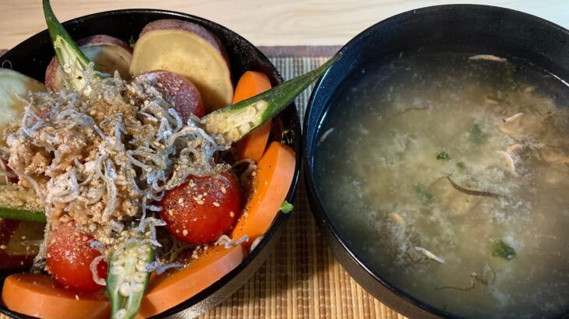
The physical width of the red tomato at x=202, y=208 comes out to 1 in.
